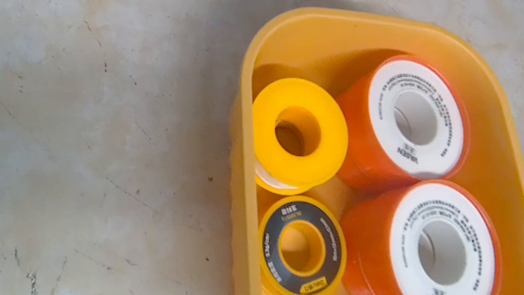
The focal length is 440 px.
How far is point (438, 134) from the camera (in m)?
0.256
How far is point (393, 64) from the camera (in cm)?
25.9
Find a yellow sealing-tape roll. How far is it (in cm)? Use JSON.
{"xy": [297, 114], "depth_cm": 25.2}
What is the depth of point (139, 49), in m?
0.285
